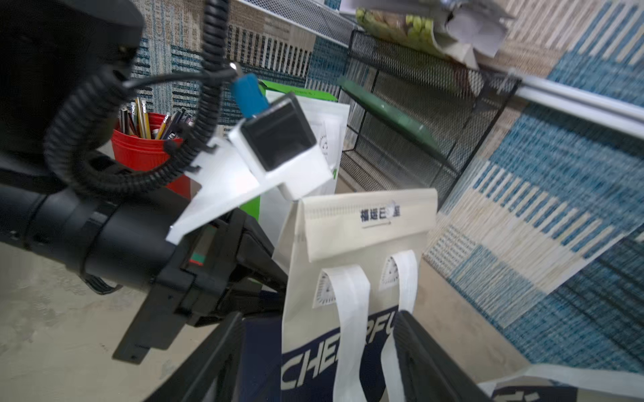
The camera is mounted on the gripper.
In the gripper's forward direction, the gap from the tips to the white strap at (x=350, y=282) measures 32 millimetres.
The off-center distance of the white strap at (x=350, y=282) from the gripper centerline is 17 millimetres right.
